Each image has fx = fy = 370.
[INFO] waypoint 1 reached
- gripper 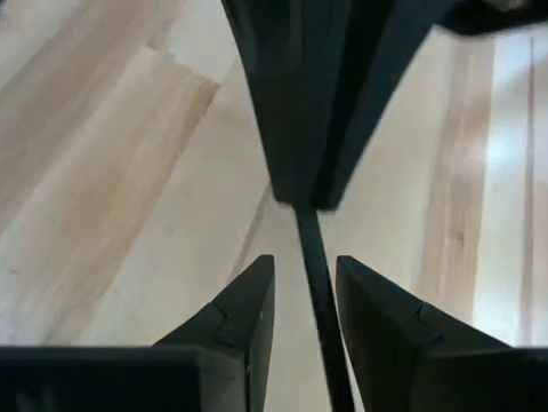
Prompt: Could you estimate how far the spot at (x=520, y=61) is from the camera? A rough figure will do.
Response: 32 cm

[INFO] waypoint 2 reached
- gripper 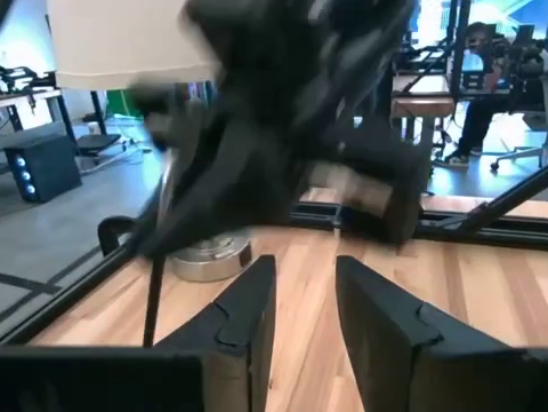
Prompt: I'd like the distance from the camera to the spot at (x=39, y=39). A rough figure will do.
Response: 371 cm

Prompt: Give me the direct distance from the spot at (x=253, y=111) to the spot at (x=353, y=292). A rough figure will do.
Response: 13 cm

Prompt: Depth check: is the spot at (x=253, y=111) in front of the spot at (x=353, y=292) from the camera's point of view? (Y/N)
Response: N

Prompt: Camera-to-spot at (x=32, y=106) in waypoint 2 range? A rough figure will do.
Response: 349 cm

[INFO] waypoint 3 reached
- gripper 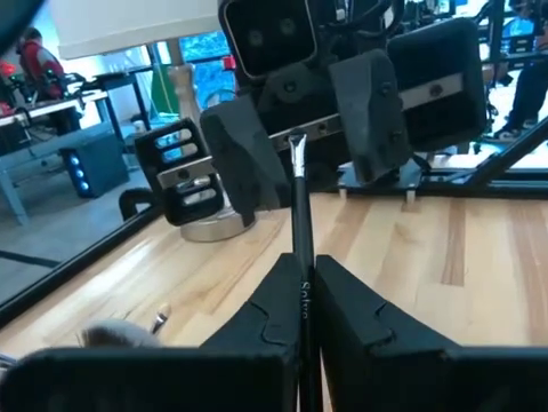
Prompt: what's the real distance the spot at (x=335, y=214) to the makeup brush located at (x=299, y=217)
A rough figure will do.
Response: 47 cm

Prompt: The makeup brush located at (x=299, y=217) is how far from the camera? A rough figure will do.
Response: 11 cm

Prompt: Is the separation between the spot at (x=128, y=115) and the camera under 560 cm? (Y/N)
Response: Y

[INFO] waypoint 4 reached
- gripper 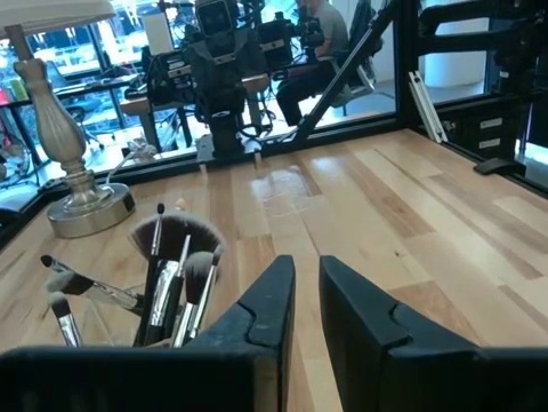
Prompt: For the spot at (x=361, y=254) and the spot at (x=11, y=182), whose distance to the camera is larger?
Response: The spot at (x=11, y=182)

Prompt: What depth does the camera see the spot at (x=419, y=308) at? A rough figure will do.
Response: 32 cm

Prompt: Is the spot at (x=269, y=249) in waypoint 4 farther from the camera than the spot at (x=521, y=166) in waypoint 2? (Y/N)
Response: N

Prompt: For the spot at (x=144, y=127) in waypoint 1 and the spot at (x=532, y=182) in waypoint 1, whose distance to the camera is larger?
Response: The spot at (x=532, y=182) in waypoint 1

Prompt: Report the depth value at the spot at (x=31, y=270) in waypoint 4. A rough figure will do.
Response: 49 cm

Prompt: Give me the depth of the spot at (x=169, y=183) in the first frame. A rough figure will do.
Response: 17 cm

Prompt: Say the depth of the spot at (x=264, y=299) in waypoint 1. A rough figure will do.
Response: 8 cm

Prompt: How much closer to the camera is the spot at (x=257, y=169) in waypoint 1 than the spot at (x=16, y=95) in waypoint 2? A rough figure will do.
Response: 316 cm

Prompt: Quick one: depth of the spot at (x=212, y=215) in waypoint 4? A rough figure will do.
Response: 54 cm

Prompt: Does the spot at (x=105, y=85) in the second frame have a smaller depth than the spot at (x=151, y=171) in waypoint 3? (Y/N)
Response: N

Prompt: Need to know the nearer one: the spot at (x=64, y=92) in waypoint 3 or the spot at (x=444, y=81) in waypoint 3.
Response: The spot at (x=444, y=81) in waypoint 3

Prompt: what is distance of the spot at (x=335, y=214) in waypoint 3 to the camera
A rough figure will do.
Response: 58 cm

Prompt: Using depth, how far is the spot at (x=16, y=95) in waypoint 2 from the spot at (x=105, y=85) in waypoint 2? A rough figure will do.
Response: 381 cm

